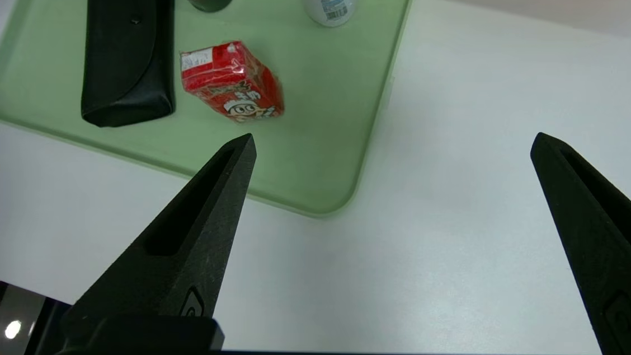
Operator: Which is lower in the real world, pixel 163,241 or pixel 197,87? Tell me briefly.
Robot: Of pixel 163,241 and pixel 197,87, pixel 197,87 is lower.
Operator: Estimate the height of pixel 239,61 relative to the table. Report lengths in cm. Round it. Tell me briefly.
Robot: Measured up from the table, pixel 239,61 is at 9 cm.
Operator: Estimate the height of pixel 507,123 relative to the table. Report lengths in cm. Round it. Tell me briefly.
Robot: Pixel 507,123 is 0 cm above the table.
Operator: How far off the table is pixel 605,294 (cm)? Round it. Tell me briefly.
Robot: Pixel 605,294 is 24 cm above the table.
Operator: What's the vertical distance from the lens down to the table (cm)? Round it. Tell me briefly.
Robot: The camera is 32 cm above the table.
